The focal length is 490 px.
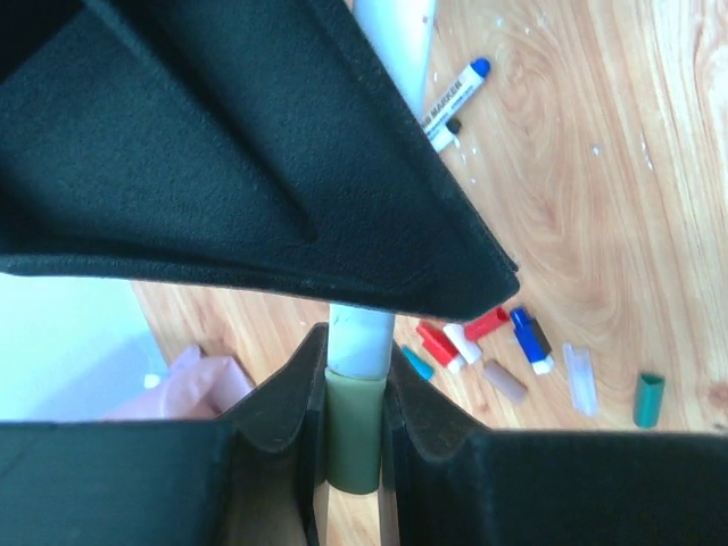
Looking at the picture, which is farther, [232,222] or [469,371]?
[469,371]

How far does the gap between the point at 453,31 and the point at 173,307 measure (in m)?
0.44

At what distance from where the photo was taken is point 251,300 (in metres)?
0.47

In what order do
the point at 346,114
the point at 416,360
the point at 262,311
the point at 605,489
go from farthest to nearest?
1. the point at 262,311
2. the point at 416,360
3. the point at 346,114
4. the point at 605,489

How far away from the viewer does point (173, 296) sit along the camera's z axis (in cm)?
56.3

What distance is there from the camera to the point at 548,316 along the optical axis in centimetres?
29.6

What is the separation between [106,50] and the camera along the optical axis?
0.07m

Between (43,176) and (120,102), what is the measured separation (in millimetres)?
17

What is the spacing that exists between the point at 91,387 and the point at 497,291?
649mm

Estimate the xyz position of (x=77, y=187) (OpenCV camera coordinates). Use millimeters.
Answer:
(-43, -13, 73)

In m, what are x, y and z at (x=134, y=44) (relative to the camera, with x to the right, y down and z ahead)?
(-0.030, -0.030, 0.064)

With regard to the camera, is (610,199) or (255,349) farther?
(255,349)

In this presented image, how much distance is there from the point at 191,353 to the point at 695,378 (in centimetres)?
48.6

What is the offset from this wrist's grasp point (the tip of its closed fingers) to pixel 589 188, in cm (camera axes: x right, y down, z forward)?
(12.1, -6.4, 11.0)

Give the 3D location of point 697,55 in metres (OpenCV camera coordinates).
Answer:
(0.145, -0.095, 0.214)

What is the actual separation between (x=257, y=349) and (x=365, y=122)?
446 millimetres

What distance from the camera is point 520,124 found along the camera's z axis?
269mm

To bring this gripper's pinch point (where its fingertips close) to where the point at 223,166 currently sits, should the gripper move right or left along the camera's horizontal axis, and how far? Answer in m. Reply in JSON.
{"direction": "left", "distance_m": 0.018}

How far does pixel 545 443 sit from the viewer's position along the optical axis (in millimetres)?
34

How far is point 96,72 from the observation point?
6.8 centimetres

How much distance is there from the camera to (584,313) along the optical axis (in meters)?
0.28

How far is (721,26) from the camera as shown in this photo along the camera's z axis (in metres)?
0.21

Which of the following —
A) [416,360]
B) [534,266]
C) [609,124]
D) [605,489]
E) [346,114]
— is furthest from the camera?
[416,360]

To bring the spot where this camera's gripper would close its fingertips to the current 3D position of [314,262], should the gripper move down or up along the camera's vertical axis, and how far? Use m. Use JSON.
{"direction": "up", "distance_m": 0.022}

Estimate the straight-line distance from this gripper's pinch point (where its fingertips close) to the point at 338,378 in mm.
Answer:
52

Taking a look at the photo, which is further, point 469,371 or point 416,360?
point 416,360
